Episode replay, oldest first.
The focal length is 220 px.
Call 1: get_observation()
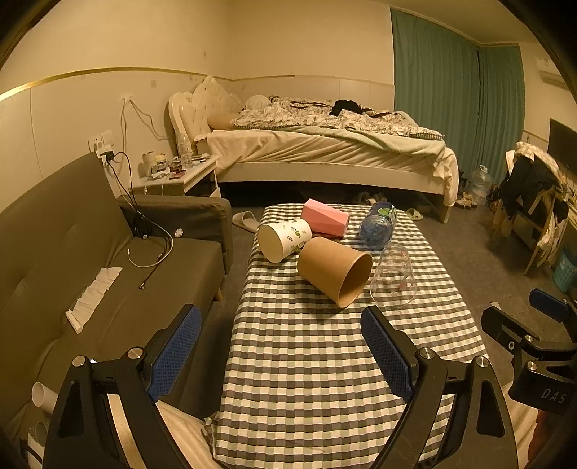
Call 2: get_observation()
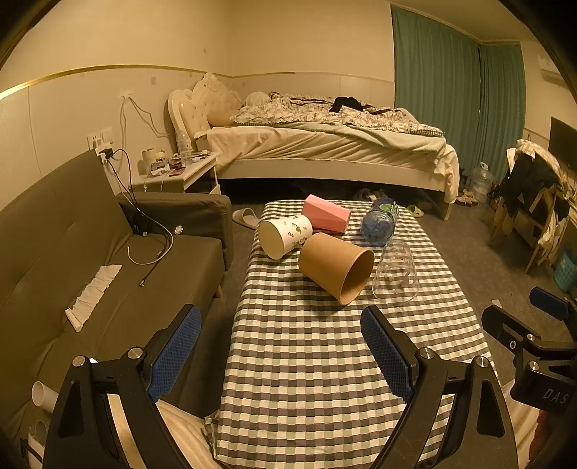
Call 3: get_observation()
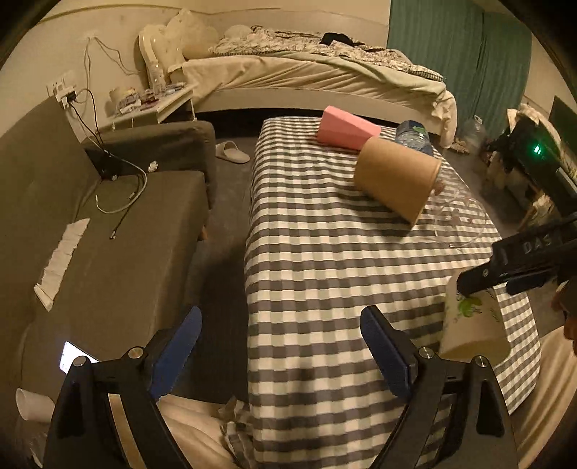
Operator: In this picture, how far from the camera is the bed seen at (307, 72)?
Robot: 99.2 cm
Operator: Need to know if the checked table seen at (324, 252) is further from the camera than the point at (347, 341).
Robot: yes
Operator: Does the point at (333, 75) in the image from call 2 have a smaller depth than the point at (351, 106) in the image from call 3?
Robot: no
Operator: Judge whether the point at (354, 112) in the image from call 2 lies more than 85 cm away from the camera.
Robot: yes
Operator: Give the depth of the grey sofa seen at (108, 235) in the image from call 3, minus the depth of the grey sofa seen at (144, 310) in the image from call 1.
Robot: -8.3 cm
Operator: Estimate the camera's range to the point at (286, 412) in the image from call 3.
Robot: 12.7 cm
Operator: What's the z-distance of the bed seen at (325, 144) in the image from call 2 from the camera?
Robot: 132.1 cm
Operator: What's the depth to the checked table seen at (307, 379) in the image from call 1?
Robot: 23.6 cm
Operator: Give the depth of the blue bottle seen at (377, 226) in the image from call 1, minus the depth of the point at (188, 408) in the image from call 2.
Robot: -16.4 cm
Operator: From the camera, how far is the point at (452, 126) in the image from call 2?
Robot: 215.8 cm
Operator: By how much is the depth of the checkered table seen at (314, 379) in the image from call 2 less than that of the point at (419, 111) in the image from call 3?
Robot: 83.5 cm
